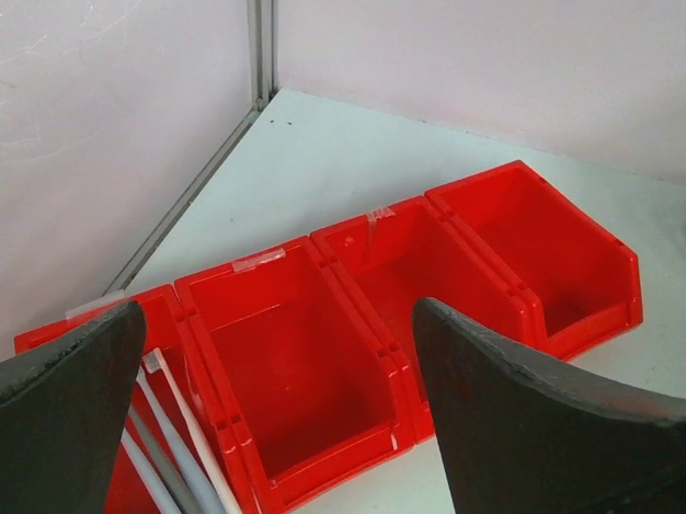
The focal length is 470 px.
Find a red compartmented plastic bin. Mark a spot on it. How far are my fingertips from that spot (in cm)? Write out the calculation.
Where the fingertips would meet: at (276, 312), depth: about 14.9 cm
Red compartmented plastic bin: at (550, 251), depth: about 46.3 cm
Ahead = object depth - fingertip depth = 46.3 - 14.9 = 31.4 cm
Right of the fingertips: about 26.7 cm
Down from the fingertips: about -1.9 cm
Distance = sqrt(ahead^2 + right^2 + down^2) = sqrt(31.4^2 + 26.7^2 + (-1.9)^2) = 41.3 cm
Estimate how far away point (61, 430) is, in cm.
9.5
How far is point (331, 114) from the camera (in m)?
0.66
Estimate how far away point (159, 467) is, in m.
0.32
